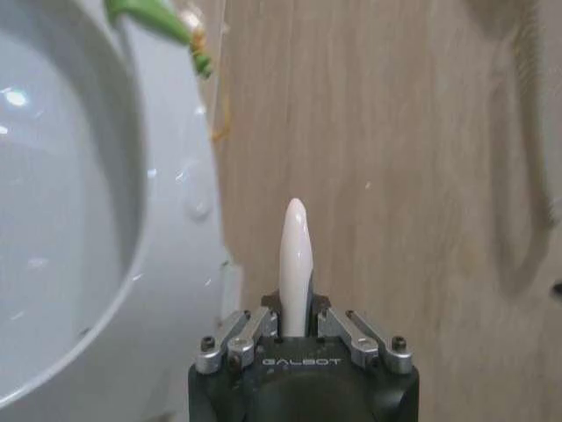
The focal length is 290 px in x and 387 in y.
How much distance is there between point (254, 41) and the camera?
2.724 ft

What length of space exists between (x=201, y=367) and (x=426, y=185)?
0.476 m

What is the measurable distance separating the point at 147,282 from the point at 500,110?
532 mm

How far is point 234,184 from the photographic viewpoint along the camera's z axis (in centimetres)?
75.6

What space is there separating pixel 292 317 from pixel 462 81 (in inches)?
19.20

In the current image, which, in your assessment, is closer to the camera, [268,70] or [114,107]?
[114,107]

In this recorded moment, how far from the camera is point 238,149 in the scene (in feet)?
2.535

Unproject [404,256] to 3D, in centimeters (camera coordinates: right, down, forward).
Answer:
(21.0, 5.6, 49.7)

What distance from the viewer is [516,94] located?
1.439 ft

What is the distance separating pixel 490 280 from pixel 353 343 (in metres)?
0.402

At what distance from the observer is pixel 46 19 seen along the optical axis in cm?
28.0

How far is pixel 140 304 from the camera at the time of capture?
0.747 ft

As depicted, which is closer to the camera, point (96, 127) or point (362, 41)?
point (96, 127)

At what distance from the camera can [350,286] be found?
54.1 centimetres

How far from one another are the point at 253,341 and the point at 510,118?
0.503 m

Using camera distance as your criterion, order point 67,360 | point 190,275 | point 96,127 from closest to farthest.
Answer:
point 67,360 < point 190,275 < point 96,127

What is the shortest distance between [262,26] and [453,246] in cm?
66.7

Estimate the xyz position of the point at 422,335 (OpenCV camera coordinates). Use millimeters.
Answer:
(225, 148, 460)

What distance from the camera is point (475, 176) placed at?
0.456m

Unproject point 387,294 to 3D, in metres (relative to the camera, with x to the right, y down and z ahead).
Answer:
(0.182, 0.106, 0.501)

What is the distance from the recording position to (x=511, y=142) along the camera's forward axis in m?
0.436

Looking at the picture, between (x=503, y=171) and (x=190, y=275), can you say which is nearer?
(x=190, y=275)

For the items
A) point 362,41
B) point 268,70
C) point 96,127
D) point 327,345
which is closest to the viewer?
point 327,345
